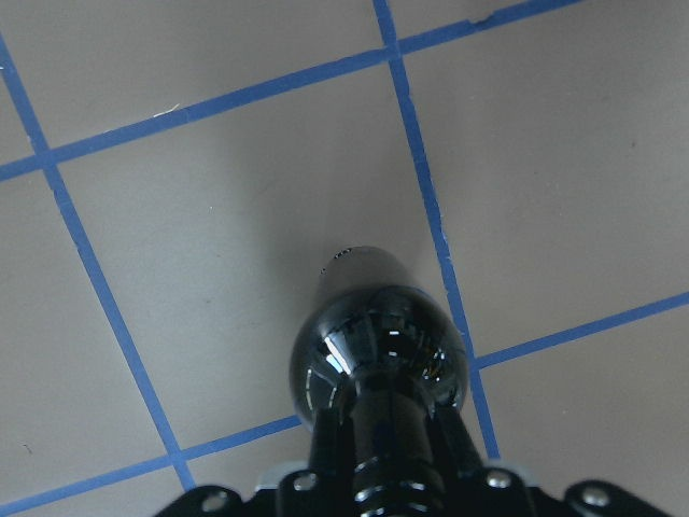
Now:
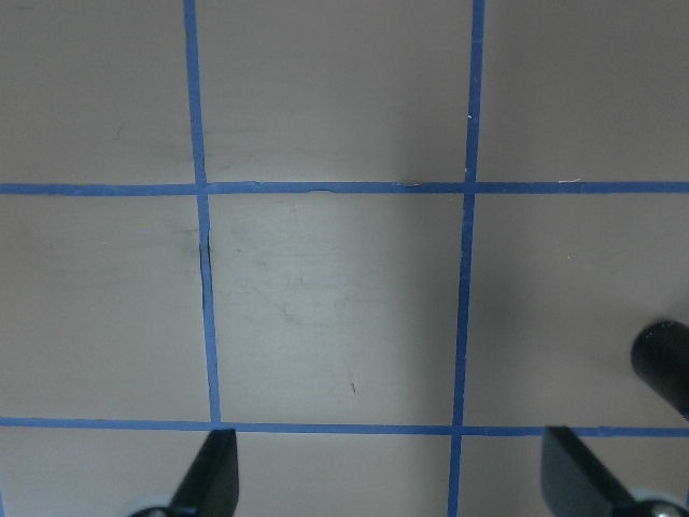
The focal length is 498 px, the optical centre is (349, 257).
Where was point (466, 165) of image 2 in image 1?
[27, 131]
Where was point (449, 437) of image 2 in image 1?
[173, 467]
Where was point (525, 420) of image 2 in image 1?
[254, 418]
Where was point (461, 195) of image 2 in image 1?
[39, 172]
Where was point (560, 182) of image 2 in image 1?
[156, 116]
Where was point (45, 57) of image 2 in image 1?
out of view
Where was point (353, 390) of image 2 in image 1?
[30, 449]
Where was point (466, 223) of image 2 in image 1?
[64, 205]
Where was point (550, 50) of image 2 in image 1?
out of view
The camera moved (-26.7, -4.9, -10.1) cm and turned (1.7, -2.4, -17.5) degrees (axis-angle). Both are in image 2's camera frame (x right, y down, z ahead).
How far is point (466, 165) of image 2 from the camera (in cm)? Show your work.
Same point in image 1: (27, 131)
Lens distortion: small
Without the rotation = (27, 131) rotated by (-1.7, 2.4, 17.5) degrees = (107, 65)
Shift in x = 107 − 466 = -359 px
Pixels from centre = 107 − 349 = -242 px
Depth = (focal length × move right − pixels from centre × move ahead) ÷ shift = (498 × (-26.7) − (-242) × (-10.1)) ÷ (-359) = (-13296.6 − 2444.2) ÷ (-359) = -15740.8 ÷ (-359) = 43.8 cm
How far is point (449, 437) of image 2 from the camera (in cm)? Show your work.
Same point in image 1: (173, 467)
Lens distortion: small
Without the rotation = (173, 467) rotated by (-1.7, 2.4, 17.5) degrees = (137, 421)
Shift in x = 137 − 449 = -312 px
Pixels from centre = 137 − 349 = -212 px
Depth = (focal length × move right − pixels from centre × move ahead) ÷ shift = (498 × (-26.7) − (-212) × (-10.1)) ÷ (-312) = (-13296.6 − 2141.2) ÷ (-312) = -15437.8 ÷ (-312) = 49.5 cm
